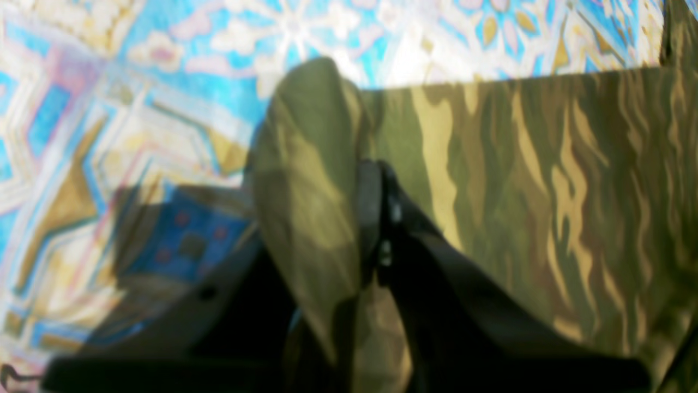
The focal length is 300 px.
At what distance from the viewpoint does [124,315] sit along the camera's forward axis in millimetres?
96

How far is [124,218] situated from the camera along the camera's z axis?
97 millimetres

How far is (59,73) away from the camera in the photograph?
0.303 ft

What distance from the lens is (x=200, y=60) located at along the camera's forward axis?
0.108 m

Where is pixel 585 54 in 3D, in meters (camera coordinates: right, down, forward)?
(0.154, -0.097, 0.195)

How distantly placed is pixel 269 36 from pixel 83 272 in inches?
4.13

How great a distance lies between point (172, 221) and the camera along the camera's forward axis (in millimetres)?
102

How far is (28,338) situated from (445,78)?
0.610 ft

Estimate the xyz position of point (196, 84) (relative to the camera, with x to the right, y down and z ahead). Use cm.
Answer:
(-5.7, -4.2, 10.7)

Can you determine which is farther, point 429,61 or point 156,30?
point 429,61

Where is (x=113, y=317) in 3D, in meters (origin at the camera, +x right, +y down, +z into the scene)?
(-0.078, 0.038, 0.094)

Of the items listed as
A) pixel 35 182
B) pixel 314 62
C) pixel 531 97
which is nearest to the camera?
pixel 35 182

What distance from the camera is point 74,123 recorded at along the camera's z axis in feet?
0.306

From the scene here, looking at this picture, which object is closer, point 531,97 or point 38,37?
point 38,37

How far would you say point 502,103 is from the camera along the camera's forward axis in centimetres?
16.2

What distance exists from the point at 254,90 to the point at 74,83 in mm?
56

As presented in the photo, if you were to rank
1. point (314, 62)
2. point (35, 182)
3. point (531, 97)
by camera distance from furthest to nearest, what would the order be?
point (531, 97), point (314, 62), point (35, 182)

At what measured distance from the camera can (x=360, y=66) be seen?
13.1 centimetres

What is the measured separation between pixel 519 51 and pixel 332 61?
0.380 ft

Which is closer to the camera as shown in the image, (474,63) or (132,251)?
(132,251)

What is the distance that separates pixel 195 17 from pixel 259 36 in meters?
0.023

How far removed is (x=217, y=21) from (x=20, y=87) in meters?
0.065

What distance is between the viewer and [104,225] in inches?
3.73
